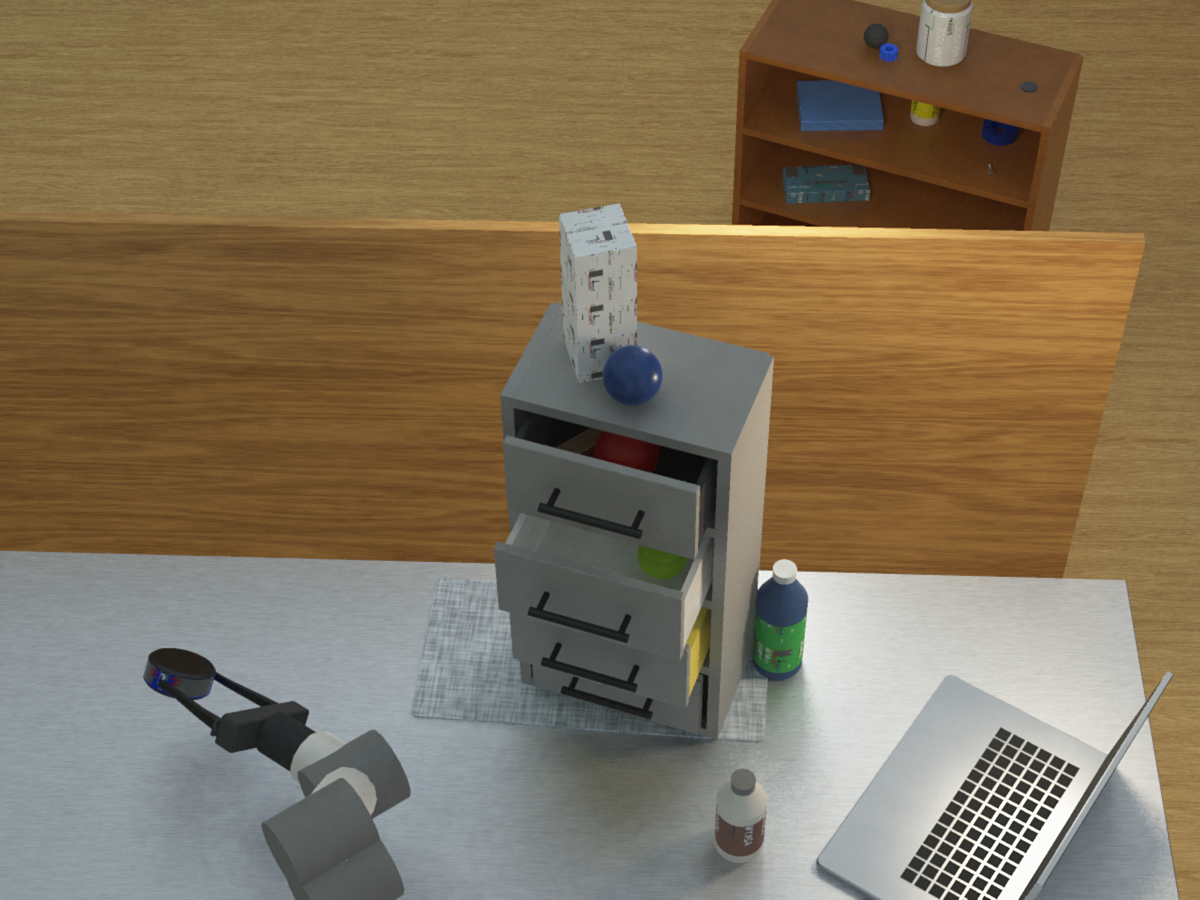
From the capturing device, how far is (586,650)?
241.7 centimetres

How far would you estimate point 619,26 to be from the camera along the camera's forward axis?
464.3 cm

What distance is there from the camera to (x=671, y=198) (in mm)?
4231

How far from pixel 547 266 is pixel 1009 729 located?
2.915 feet

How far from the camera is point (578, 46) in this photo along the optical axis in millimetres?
4594

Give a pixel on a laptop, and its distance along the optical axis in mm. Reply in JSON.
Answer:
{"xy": [972, 802], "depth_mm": 2498}

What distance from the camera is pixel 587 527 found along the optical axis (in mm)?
2274

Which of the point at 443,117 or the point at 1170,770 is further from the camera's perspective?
the point at 443,117

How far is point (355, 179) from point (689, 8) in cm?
94.7

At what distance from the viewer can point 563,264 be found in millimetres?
2197

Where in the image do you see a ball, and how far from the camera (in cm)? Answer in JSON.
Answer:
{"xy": [632, 375], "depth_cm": 218.1}

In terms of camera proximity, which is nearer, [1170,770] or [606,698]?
[606,698]

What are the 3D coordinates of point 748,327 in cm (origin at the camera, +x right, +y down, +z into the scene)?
(21.3, -17.5, 288.0)

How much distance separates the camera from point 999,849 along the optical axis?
245.2 centimetres

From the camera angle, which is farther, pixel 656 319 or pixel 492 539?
pixel 492 539

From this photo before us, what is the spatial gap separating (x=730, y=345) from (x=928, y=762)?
2.066 ft

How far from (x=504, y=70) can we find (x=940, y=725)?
2.393 m

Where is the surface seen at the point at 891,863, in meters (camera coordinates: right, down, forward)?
(0.354, 0.502, 2.443)

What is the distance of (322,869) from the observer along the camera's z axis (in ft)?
7.162
